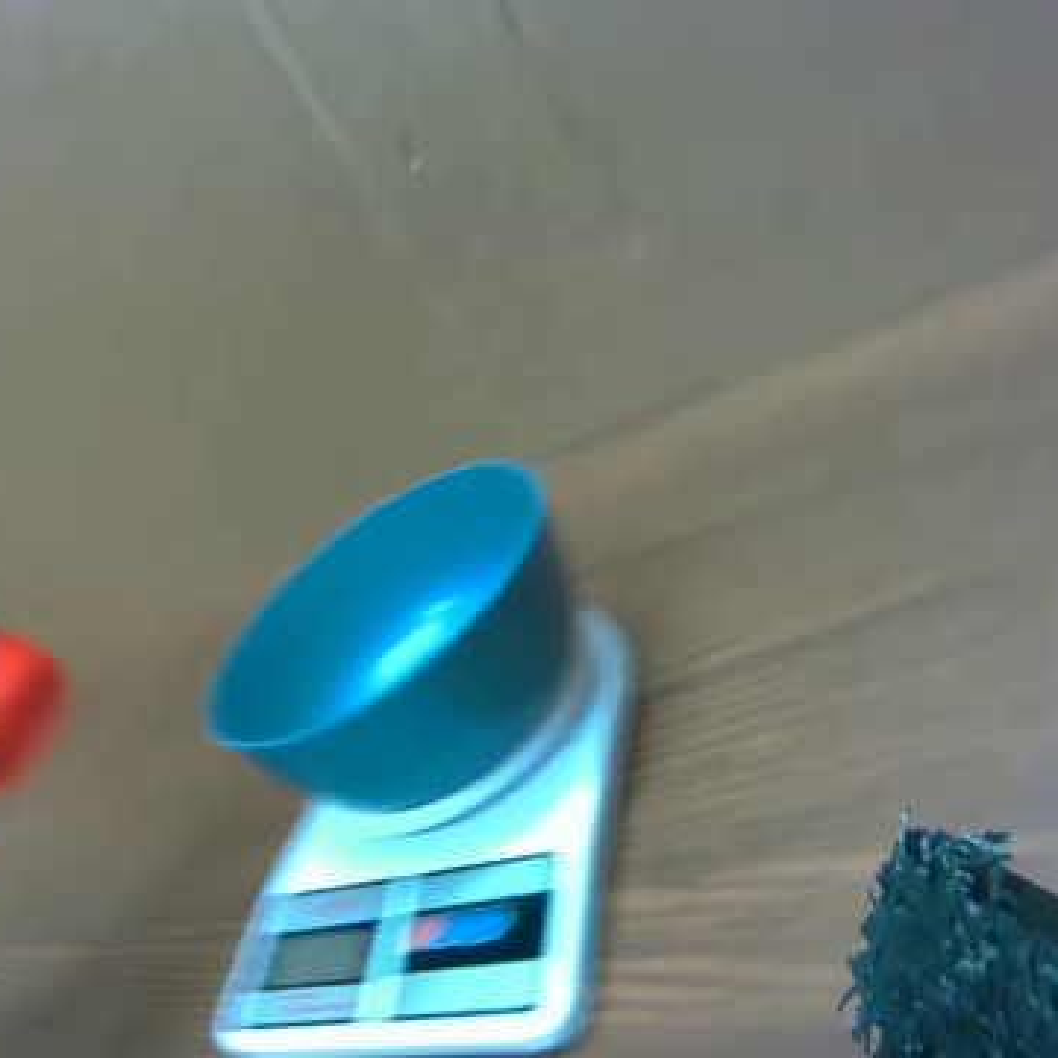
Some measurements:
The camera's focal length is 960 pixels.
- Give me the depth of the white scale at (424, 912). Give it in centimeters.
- The camera is 35.0 cm from the white scale at (424, 912).
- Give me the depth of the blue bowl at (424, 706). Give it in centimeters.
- The camera is 33.0 cm from the blue bowl at (424, 706).
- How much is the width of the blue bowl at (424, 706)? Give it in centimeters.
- I'd put it at 13.4 cm.
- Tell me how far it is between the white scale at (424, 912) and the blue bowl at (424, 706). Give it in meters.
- They're about 0.082 m apart.
